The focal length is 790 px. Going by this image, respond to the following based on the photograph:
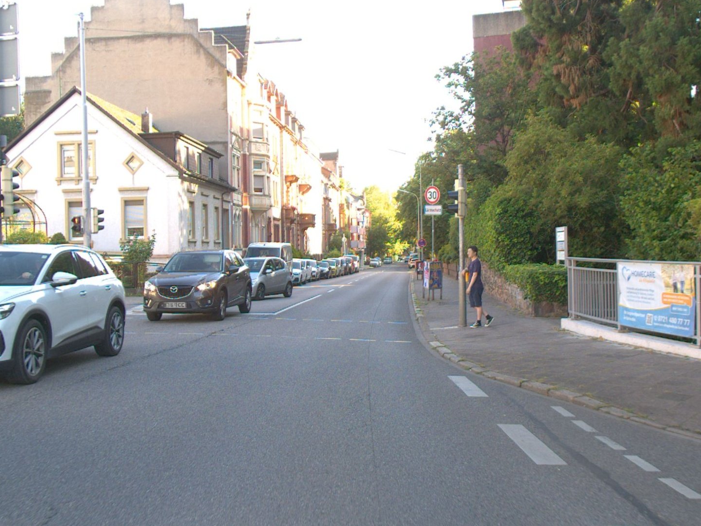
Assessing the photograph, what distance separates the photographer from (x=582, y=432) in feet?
23.8

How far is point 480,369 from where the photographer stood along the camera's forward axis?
11157 mm

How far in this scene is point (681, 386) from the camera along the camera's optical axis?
9.15 meters

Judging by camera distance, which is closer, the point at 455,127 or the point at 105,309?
the point at 105,309

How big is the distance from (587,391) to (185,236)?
3520 centimetres

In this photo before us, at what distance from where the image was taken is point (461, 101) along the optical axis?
36.6 m

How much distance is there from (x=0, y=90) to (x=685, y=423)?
16116mm

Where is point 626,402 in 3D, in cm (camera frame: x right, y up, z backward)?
(300, -144, -863)

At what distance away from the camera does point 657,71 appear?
77.2ft

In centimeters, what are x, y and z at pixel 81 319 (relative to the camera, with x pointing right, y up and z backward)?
(-364, -72, -1064)

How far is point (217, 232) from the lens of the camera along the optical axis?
49.8 metres

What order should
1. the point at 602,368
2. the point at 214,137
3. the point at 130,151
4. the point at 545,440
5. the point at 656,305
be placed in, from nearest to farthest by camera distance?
the point at 545,440 < the point at 602,368 < the point at 656,305 < the point at 130,151 < the point at 214,137

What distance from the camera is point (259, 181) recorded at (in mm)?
58969

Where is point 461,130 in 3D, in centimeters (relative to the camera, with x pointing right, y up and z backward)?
(491, 564, -3509)

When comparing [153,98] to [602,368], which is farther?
[153,98]

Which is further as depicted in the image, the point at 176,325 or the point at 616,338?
the point at 176,325

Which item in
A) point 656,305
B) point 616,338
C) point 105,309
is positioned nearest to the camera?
point 105,309

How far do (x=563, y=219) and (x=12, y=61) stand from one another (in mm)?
14510

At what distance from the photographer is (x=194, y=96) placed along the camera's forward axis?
5279cm

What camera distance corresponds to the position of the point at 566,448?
6.66 metres

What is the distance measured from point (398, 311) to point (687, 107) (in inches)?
404

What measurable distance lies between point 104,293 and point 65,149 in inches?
1305

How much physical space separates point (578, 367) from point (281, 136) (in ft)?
212
